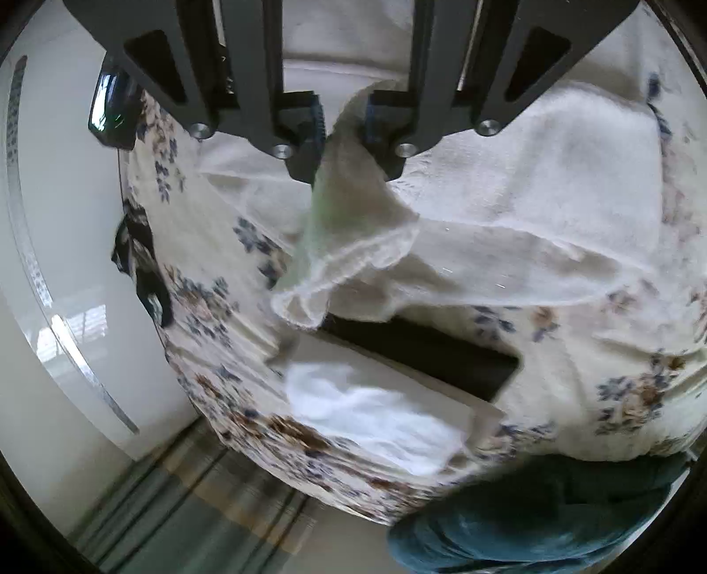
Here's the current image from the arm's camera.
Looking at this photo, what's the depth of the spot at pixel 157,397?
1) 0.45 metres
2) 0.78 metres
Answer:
2
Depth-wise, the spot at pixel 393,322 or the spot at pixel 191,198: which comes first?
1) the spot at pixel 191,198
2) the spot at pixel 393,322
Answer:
2
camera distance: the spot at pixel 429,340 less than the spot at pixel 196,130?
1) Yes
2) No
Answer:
2
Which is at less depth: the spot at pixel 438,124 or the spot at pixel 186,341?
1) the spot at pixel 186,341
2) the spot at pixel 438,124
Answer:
2
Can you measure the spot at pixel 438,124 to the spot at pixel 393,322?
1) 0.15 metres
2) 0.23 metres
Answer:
2
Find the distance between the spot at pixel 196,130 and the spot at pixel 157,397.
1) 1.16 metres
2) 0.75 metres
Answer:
1
